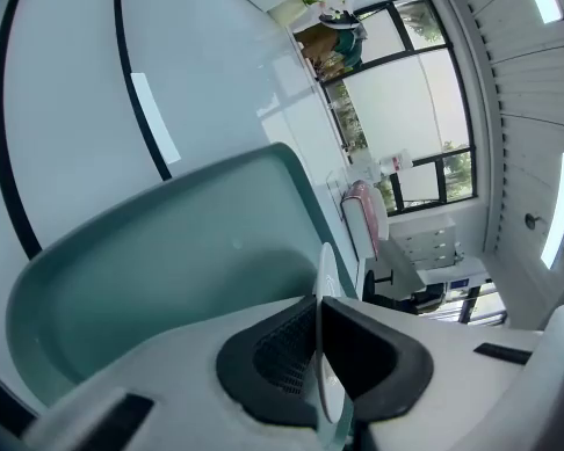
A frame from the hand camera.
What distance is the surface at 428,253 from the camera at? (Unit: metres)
2.274 m
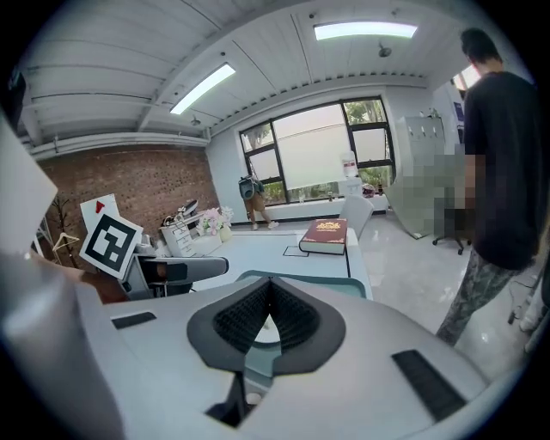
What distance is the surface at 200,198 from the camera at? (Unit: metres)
3.286 m
